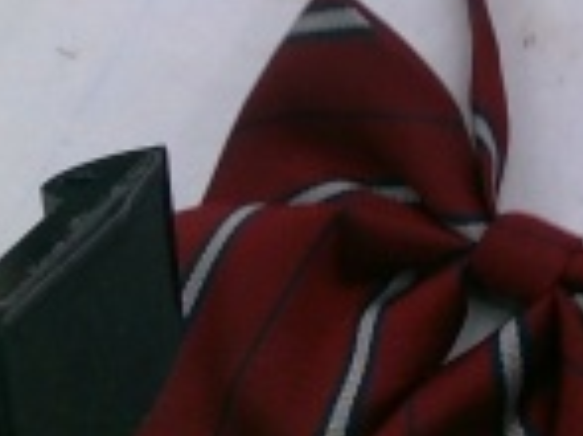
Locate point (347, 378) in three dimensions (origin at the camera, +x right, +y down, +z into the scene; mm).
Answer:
(10, 28, 154)

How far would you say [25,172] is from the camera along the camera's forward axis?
0.201 metres

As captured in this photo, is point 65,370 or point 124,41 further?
point 124,41

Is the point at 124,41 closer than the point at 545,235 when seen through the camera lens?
No

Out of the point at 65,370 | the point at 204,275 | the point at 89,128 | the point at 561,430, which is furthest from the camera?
the point at 89,128

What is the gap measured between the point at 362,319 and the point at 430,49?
6.4 cm

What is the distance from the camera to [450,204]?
0.511ft

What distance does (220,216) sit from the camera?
169 mm

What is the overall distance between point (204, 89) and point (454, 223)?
71 mm

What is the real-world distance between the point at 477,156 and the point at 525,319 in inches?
1.33

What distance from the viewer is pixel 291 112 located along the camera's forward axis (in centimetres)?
17.1

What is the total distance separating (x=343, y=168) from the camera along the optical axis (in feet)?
0.553

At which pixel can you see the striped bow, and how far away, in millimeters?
[513,374], 145 millimeters

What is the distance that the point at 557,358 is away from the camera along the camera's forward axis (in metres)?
0.145

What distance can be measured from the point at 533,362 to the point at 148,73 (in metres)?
0.110

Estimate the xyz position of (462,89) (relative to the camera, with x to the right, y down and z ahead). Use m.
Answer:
(0.037, -0.028, 0.181)

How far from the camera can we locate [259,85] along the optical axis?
175mm

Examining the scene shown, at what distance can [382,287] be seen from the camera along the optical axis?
160 millimetres
